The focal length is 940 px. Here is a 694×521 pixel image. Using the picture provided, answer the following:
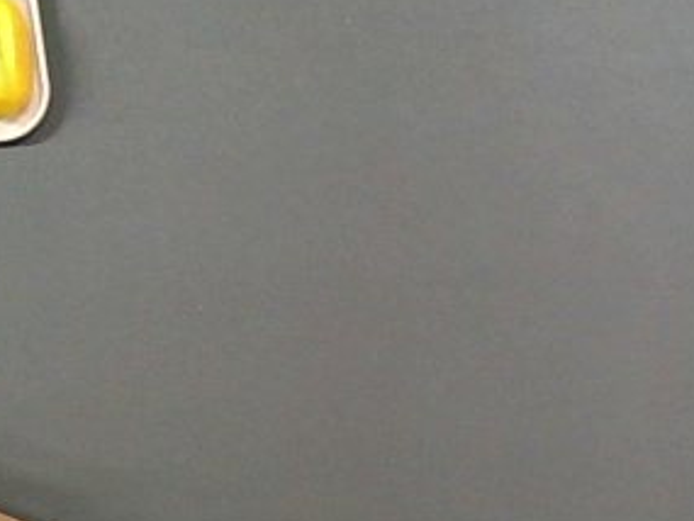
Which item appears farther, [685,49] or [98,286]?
[98,286]

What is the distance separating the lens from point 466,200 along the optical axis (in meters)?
0.649

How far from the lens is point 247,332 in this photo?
66.7cm

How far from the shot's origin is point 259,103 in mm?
656

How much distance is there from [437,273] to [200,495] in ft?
0.761

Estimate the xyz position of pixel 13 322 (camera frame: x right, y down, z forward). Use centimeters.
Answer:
(-22.6, 4.5, 68.0)

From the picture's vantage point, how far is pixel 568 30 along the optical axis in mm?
636

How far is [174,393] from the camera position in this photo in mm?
675

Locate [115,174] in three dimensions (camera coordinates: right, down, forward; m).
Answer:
(-0.152, -0.055, 0.667)

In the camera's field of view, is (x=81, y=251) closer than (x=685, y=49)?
No

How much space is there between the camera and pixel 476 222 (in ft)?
2.130

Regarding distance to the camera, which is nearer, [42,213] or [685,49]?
[685,49]

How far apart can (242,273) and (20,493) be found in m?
0.225

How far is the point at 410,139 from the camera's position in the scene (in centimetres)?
64.9

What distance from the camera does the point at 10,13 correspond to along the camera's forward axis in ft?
2.123

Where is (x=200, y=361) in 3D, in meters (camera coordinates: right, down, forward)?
(-0.100, 0.072, 0.672)

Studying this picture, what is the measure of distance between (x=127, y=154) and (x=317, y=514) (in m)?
0.280

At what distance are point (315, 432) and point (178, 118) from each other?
23.2 centimetres

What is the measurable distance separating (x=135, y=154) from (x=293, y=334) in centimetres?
15.8

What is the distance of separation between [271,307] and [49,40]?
223 millimetres

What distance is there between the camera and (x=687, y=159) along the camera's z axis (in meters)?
0.634
